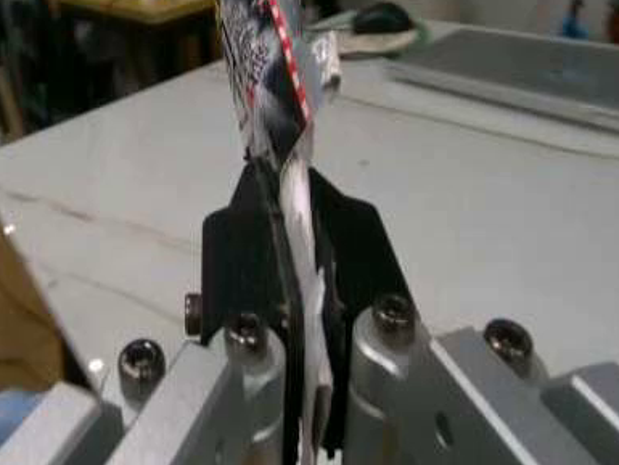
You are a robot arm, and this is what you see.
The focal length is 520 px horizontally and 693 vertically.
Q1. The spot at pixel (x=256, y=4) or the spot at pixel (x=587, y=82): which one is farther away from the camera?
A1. The spot at pixel (x=587, y=82).

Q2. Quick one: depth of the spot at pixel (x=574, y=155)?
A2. 54.6 centimeters.

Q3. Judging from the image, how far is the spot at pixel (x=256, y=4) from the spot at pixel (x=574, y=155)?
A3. 49.7 centimeters.

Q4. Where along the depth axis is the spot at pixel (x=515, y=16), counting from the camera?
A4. 254.2 centimeters.

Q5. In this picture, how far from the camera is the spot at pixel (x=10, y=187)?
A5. 58.6 centimeters.

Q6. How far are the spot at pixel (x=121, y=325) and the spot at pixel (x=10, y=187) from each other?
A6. 30.9 centimeters.

